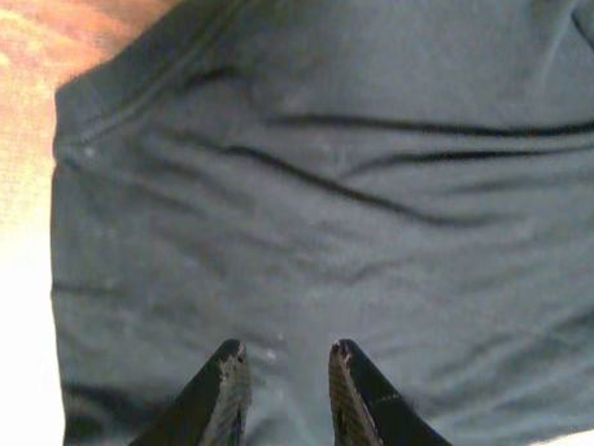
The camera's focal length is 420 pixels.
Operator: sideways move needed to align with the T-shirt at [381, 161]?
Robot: 4.9 centimeters right
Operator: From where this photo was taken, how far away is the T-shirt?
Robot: about 22.6 centimeters
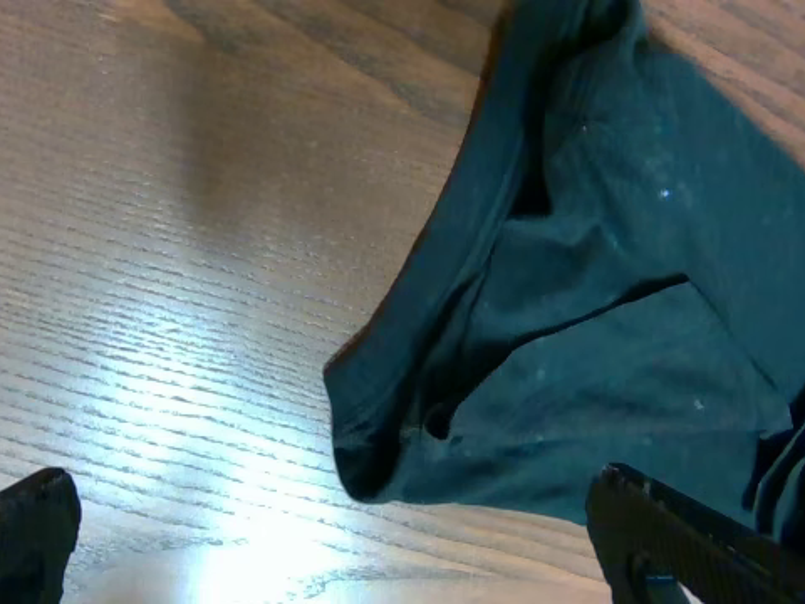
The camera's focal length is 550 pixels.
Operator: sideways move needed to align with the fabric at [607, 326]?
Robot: 11.4 centimeters right
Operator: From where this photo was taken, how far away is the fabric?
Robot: about 22.5 centimeters
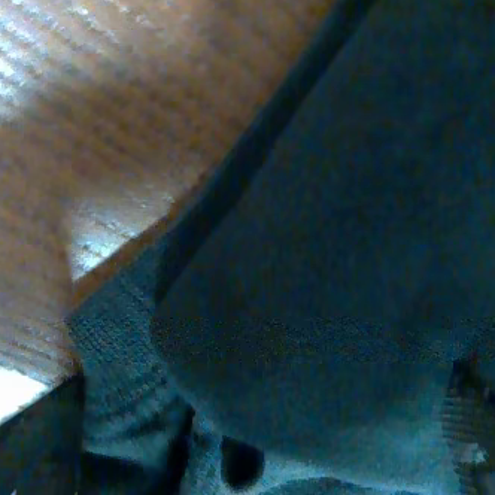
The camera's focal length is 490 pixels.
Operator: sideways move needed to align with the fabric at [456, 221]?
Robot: 3.6 centimeters right
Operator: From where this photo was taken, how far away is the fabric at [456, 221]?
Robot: about 9.0 centimeters
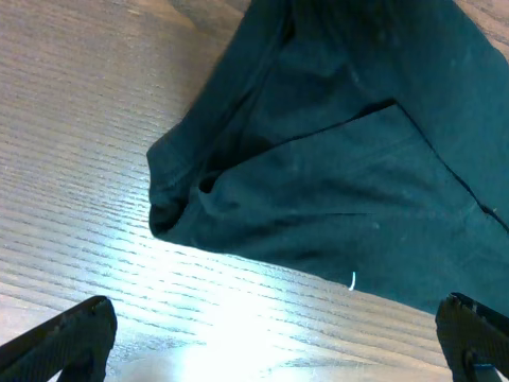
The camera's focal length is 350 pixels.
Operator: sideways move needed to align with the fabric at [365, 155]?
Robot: 5.4 centimeters right
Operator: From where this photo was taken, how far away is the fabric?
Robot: about 20.8 centimeters
